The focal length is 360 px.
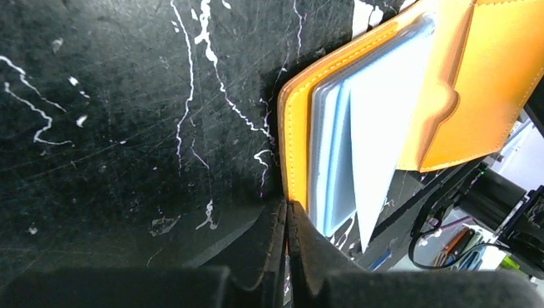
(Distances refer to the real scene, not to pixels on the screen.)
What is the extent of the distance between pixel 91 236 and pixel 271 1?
0.078 metres

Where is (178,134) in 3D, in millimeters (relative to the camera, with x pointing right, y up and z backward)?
(-25, 5, -97)

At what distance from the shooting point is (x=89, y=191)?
8.9 cm

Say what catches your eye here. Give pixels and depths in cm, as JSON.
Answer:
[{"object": "small orange folding card holder", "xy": [497, 52], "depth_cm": 15.5}, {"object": "black white-veined tabletop", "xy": [96, 85], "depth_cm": 7.6}]

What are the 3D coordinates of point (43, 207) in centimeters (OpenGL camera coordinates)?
(-5.2, -1.2, -8.3)

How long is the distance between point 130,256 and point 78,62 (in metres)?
0.064

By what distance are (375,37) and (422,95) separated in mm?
55

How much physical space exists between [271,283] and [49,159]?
5.3 centimetres

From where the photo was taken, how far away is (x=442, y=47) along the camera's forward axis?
153 mm

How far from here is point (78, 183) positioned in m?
0.085

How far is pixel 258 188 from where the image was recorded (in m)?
0.138

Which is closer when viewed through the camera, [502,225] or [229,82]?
[229,82]

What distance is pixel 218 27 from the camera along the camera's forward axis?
0.087 m

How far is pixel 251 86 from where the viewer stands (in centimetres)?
10.5

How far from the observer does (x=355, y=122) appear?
0.430 ft

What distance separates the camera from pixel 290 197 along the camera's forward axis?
0.452ft

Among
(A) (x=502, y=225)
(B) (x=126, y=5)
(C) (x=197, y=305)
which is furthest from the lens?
(A) (x=502, y=225)

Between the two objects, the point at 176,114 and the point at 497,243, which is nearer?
the point at 176,114
